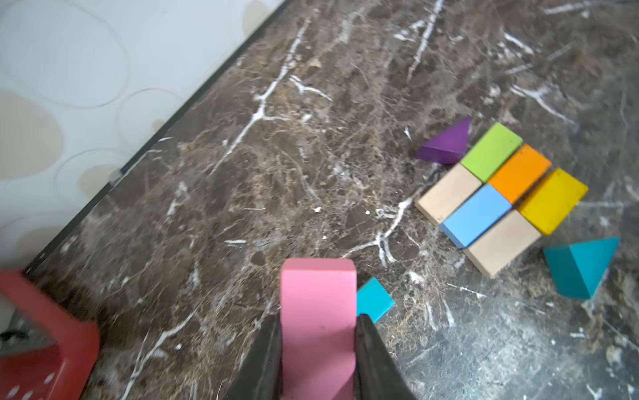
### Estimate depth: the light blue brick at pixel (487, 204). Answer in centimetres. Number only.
21.9

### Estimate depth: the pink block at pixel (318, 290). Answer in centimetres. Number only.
8.5

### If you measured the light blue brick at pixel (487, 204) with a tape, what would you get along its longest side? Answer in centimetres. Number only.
6.4

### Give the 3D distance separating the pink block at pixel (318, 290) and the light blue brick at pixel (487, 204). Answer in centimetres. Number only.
21.6

